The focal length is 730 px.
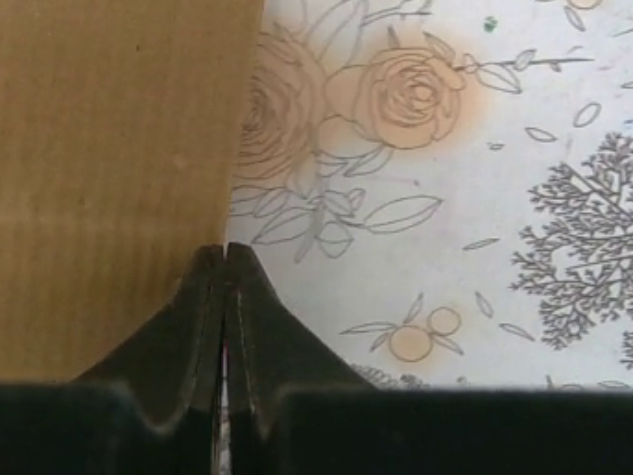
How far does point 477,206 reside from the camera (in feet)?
0.64

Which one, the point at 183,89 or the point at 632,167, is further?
the point at 632,167

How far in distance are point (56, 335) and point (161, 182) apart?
1.53 inches

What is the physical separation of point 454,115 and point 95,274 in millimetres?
98

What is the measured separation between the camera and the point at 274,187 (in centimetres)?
19.1

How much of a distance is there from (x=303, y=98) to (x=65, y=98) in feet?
0.23

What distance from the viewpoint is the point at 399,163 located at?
191 mm

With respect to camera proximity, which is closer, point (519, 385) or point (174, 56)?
point (174, 56)

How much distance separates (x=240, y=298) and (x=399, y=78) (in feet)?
0.31

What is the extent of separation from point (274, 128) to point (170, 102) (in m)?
0.05

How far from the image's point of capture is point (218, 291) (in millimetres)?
115

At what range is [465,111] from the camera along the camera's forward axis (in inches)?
7.37

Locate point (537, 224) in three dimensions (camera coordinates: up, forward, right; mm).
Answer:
(4, 196, 57)

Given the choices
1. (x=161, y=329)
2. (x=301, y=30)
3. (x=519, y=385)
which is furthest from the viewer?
(x=519, y=385)

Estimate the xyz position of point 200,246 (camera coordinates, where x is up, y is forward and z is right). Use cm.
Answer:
(-0.2, 14.0, -2.3)

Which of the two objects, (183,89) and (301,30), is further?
(301,30)

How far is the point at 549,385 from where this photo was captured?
210 millimetres

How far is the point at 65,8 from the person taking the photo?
0.12 metres

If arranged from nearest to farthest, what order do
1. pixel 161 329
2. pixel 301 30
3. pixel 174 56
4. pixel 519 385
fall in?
pixel 161 329 < pixel 174 56 < pixel 301 30 < pixel 519 385

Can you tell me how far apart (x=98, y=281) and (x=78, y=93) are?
0.128 ft

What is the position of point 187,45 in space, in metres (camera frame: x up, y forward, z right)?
(0.037, 0.135, -0.025)

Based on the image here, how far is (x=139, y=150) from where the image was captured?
0.14m

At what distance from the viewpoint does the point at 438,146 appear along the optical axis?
0.19 meters
